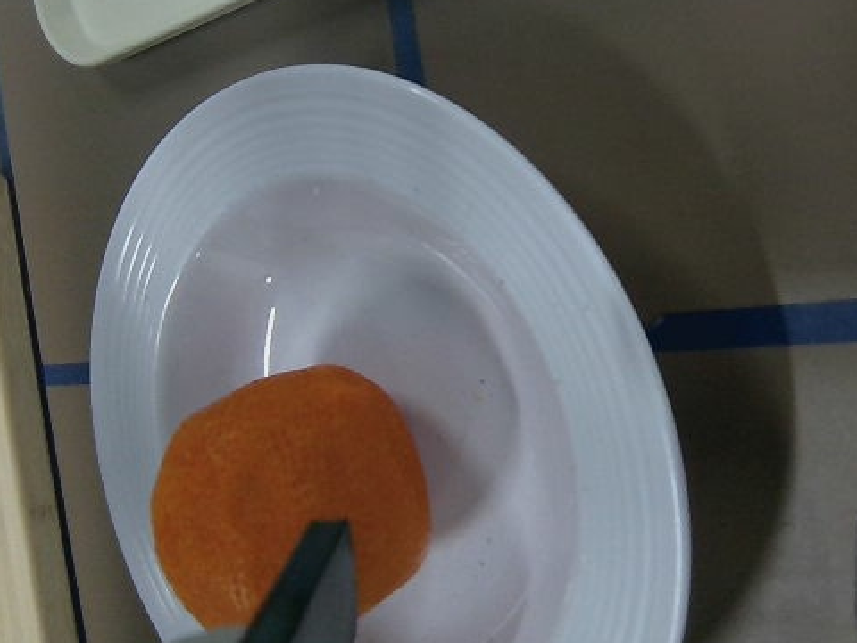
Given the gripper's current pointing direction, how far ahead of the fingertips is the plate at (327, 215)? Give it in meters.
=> Around 0.091 meters.
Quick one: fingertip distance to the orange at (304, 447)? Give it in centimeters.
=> Around 8.9 centimeters.
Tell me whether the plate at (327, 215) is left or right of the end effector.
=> Left.
